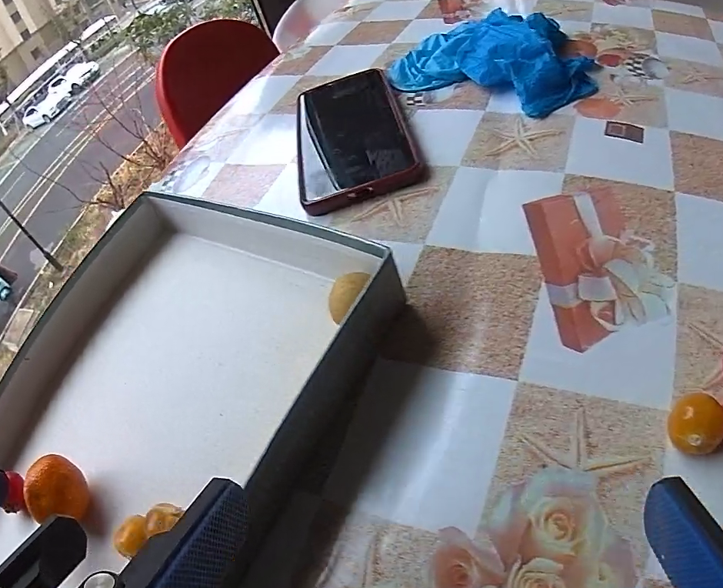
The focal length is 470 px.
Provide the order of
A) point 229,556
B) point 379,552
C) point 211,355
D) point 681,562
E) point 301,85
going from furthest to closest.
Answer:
1. point 301,85
2. point 211,355
3. point 379,552
4. point 229,556
5. point 681,562

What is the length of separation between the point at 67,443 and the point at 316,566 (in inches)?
6.89

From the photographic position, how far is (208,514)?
0.302 feet

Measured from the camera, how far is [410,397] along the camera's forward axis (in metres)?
0.190

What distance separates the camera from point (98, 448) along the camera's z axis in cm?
22.1

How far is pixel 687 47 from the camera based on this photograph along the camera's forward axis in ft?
1.030

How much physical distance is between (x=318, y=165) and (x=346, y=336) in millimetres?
159

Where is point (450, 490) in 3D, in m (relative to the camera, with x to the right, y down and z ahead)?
(0.031, 0.072, 0.161)

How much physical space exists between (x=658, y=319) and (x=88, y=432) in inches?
11.75

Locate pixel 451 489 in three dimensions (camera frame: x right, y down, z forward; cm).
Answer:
(3.2, 7.2, 16.1)

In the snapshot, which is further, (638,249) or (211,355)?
(211,355)

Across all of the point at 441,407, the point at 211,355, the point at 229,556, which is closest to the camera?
the point at 229,556

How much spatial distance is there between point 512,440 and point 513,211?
0.408 feet

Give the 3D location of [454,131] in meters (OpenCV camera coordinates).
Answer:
(0.058, -0.109, 0.298)

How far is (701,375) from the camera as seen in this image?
0.503ft

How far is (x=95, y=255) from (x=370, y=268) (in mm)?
199

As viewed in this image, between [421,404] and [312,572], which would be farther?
[421,404]

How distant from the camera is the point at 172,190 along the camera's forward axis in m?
0.354

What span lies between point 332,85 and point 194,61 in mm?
655

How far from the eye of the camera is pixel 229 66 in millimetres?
903

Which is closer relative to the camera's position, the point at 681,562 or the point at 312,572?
the point at 681,562

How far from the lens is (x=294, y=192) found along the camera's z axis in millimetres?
305

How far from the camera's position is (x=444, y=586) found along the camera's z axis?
0.140m
